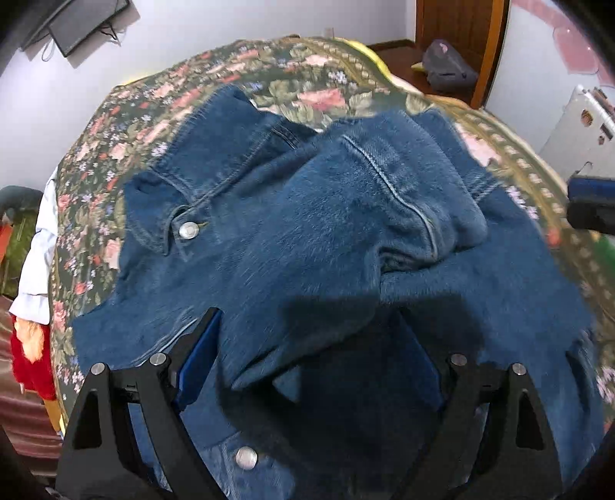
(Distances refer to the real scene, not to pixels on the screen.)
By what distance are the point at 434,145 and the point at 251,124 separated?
15.4cm

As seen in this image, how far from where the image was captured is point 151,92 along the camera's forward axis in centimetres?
38.5

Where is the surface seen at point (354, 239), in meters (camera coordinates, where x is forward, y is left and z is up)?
(0.100, -0.020, 0.004)

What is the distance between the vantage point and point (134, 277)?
209 mm

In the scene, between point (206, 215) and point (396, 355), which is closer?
point (396, 355)

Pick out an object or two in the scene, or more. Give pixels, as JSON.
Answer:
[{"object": "wall-mounted screen", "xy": [88, 23]}, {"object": "white cloth", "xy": [39, 246]}, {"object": "wooden door", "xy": [461, 34]}, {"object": "red plush toy", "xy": [30, 357]}]

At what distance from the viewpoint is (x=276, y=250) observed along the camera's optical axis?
10.3 cm

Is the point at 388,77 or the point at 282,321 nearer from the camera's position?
the point at 282,321

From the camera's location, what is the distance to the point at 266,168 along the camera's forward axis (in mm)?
195

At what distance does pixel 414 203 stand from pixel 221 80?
357 millimetres

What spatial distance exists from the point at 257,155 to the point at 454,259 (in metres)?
0.174

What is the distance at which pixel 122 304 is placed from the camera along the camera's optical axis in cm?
20.1

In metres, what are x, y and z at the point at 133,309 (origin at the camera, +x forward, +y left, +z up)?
(0.198, 0.190, -0.067)

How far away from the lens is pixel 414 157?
10.6 cm

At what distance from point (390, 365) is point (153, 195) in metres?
0.254

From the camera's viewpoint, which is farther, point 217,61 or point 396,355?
point 217,61

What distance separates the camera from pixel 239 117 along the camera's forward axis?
0.186 m

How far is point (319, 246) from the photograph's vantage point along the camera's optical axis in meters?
0.099
